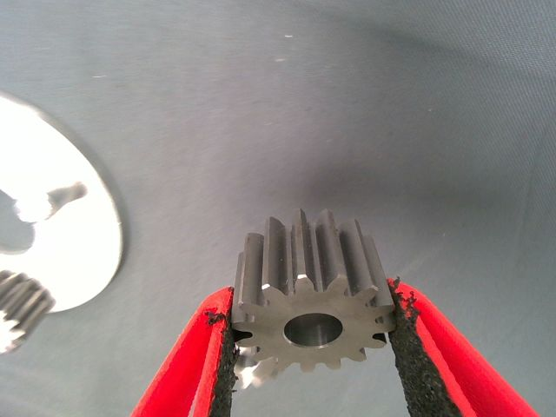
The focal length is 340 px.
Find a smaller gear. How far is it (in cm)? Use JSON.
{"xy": [314, 304], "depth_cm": 7.8}
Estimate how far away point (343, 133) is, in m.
0.16
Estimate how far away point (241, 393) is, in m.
0.26
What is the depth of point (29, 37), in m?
0.14
